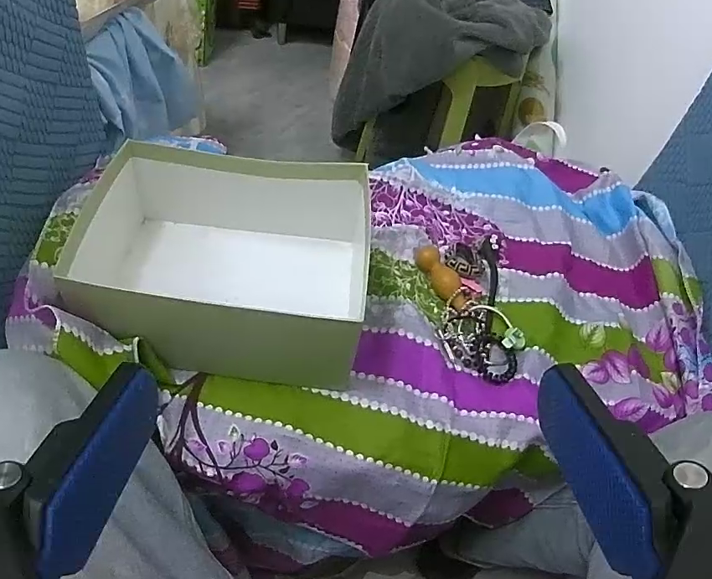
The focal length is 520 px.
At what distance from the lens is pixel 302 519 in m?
0.445

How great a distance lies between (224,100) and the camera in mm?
1456

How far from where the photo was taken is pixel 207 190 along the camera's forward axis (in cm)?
49.9

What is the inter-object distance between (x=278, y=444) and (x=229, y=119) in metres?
1.209

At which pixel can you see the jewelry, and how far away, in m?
[471,311], 0.521 m

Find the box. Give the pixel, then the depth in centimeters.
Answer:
(224, 307), 35.6 centimeters

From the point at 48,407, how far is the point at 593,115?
1.009 meters

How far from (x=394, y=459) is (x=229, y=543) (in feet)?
0.876

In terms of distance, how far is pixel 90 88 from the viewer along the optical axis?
0.510 meters

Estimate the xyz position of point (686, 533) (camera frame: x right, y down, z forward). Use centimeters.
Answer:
(5.0, 3.9, 6.1)

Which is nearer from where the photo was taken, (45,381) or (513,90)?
(45,381)

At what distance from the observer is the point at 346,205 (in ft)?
1.657

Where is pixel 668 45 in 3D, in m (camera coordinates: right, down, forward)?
(0.504, -0.368, 0.642)

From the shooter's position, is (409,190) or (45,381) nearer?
(45,381)

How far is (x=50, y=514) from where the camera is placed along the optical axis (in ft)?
0.217

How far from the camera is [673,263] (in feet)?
1.811

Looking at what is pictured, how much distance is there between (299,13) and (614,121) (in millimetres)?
1259

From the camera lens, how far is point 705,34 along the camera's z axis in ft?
1.795

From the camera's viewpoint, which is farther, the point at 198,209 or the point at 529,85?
the point at 529,85
